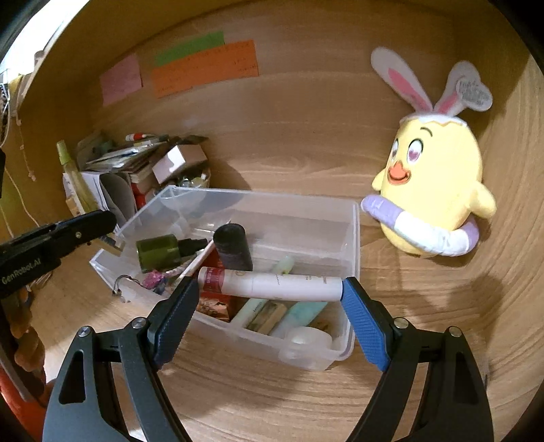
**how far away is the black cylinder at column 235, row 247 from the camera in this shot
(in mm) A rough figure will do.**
155

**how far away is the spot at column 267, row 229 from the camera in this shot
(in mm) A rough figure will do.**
272

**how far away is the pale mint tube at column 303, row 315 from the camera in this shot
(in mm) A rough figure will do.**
180

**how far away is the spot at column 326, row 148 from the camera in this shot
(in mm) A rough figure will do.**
309

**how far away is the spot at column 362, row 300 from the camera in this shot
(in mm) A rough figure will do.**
88

